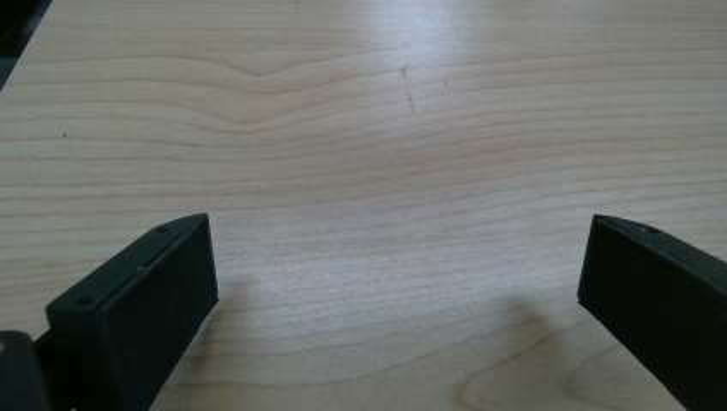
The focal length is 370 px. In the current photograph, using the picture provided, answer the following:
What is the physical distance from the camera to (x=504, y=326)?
0.10 m

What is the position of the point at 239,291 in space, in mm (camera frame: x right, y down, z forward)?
(-35, 24, 104)

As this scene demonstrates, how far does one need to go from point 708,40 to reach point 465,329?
18.3cm

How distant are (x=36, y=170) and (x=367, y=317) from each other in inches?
4.62

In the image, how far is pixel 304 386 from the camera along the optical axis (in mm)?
93

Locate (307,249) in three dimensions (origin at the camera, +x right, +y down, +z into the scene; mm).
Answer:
(-17, 13, 112)

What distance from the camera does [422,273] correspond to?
0.359ft

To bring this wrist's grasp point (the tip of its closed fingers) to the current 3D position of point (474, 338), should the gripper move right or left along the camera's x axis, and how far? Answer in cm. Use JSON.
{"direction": "right", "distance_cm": 2.0}

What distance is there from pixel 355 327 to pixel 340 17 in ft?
0.44

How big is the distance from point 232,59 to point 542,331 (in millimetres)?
147

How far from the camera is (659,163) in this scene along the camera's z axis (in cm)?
13.3

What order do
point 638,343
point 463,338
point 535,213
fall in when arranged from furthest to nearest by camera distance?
1. point 535,213
2. point 463,338
3. point 638,343

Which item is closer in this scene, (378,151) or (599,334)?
(599,334)

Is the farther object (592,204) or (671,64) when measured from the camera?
(671,64)

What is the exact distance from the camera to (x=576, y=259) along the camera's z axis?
0.11 meters

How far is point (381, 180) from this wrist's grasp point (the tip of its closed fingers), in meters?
0.02

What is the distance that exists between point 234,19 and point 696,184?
0.19m

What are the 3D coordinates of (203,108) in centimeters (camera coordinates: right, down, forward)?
(-5.9, -3.6, 13.6)

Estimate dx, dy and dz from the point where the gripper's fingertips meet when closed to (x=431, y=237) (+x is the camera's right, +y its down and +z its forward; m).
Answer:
(0.011, 0.002, 0.002)

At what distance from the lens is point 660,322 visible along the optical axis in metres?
0.07

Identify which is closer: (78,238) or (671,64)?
(78,238)

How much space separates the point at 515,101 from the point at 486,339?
0.305ft

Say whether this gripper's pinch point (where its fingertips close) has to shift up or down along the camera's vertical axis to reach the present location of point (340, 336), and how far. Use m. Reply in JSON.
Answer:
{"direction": "down", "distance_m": 0.028}

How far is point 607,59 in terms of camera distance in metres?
0.16

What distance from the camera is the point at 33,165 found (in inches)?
4.78

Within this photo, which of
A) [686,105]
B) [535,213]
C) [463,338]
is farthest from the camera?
[686,105]

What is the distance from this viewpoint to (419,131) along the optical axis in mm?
136
